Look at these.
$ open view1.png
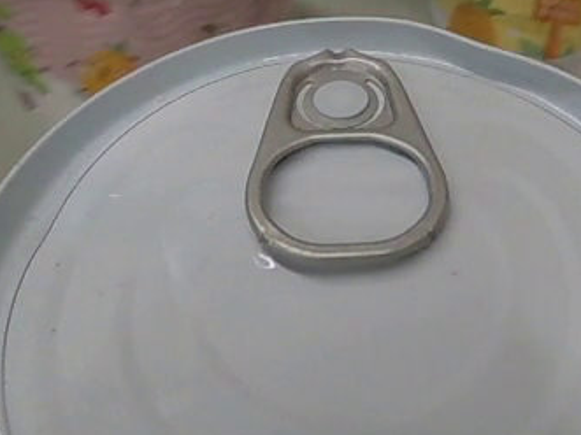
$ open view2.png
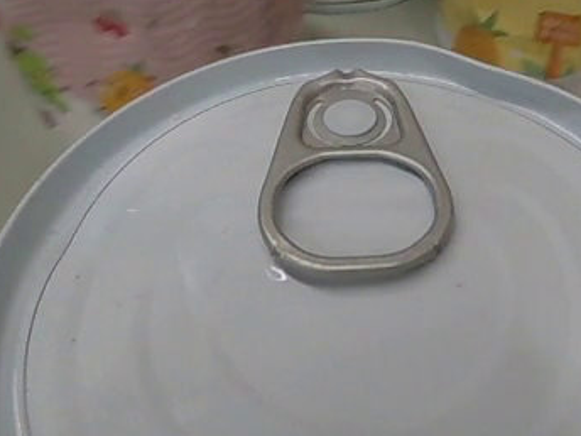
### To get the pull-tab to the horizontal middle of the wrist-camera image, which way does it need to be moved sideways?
left

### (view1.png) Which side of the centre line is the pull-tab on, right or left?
right

